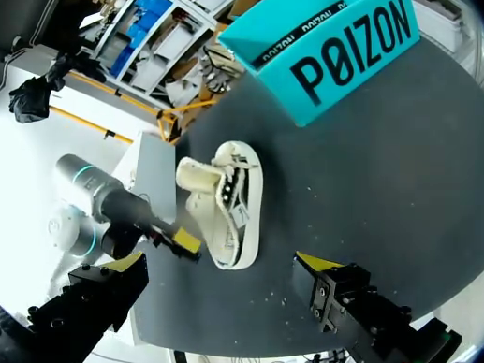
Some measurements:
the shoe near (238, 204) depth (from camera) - 341 millimetres
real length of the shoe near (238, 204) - 211 millimetres
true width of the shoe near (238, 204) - 134 millimetres
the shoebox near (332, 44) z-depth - 202 millimetres
